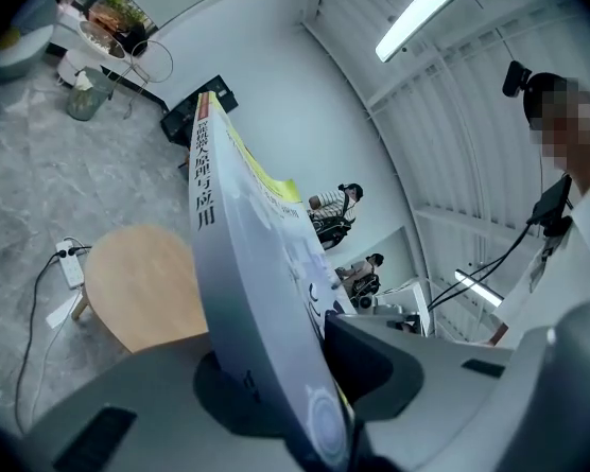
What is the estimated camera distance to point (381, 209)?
2615 mm

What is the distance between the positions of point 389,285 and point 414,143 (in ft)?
9.754

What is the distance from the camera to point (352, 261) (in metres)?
2.866

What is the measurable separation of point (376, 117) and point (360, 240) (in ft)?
6.893

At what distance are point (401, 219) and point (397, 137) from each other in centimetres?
150.1

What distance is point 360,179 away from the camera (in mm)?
2436

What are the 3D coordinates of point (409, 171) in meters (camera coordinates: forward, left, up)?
(2.266, -1.939, 1.148)

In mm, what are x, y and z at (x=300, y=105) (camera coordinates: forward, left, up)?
(2042, -52, 1969)

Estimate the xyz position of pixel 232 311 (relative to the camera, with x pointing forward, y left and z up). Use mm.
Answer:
(62, 27, -31)

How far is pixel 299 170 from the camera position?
233.9 cm

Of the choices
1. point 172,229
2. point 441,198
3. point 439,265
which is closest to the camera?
point 172,229

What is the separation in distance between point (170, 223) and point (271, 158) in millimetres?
1627

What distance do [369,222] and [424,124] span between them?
1755 millimetres

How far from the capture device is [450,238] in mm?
2056

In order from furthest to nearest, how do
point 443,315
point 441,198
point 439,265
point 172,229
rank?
point 443,315 → point 439,265 → point 441,198 → point 172,229

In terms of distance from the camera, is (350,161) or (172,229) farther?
(350,161)

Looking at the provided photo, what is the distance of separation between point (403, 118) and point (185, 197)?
303.3 cm

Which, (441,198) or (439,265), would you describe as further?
(439,265)

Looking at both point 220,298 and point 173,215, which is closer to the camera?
point 220,298

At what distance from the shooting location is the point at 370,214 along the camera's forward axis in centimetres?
262.5

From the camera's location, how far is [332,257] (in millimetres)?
2785

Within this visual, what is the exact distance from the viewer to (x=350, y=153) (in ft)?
7.556

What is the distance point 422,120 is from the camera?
4.727ft
